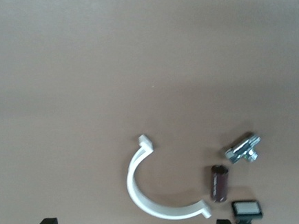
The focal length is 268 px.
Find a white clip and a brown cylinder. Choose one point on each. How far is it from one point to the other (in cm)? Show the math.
White clip: pixel (143, 201), depth ≈ 48.8 cm
Brown cylinder: pixel (219, 182), depth ≈ 45.1 cm
Offset across the image ≈ 13.7 cm
Depth offset = 48.8 - 45.1 = 3.7 cm
Straight-line distance = √(offset across the image² + depth offset²) = √(13.7² + 3.7²) = 14.2 cm
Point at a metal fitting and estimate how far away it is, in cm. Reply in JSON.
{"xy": [242, 147], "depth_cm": 43.2}
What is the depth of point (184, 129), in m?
0.44
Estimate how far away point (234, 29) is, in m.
0.37
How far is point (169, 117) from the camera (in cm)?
42.7
